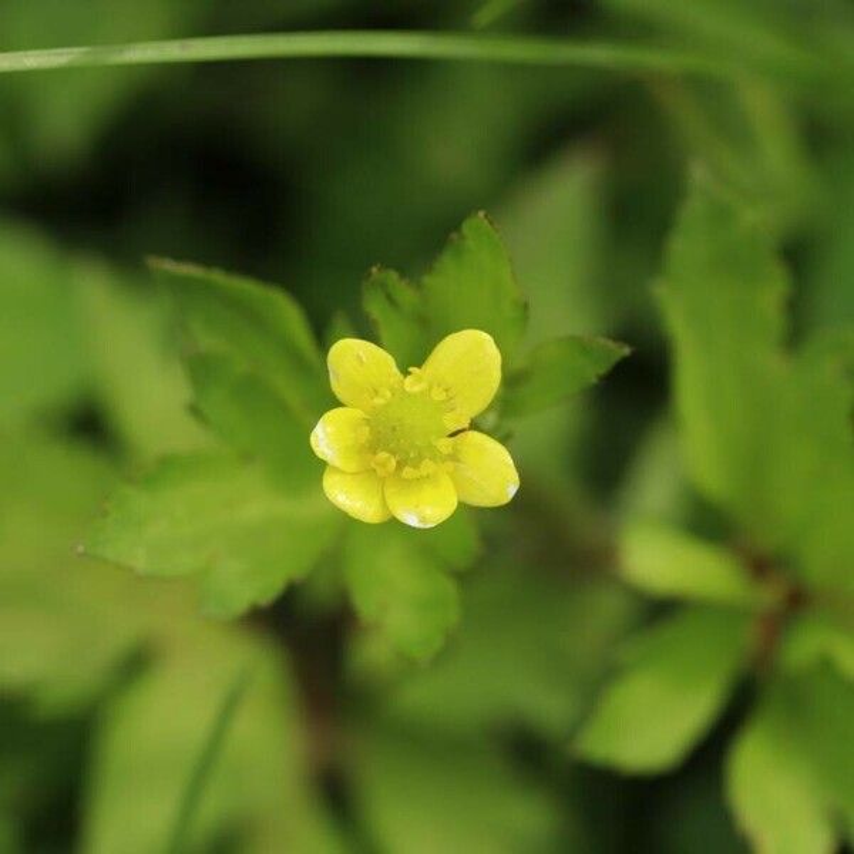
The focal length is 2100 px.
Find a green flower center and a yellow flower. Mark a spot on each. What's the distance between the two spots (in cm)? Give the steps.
Green flower center: at (413, 429), depth ≈ 11.3 cm
Yellow flower: at (413, 433), depth ≈ 11.3 cm
Difference across the image ≈ 0.0 cm
Depth difference = 11.3 − 11.3 = 0.0 cm
Straight-line distance = √(difference across the image² + depth difference²) = √(0.0² + 0.0²) = 0.0 cm
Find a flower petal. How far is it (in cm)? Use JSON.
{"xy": [466, 369], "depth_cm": 11.4}
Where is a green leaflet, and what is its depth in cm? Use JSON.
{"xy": [726, 352], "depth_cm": 14.2}
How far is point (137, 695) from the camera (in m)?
0.160
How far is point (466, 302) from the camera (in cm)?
11.8
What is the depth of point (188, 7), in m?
0.182
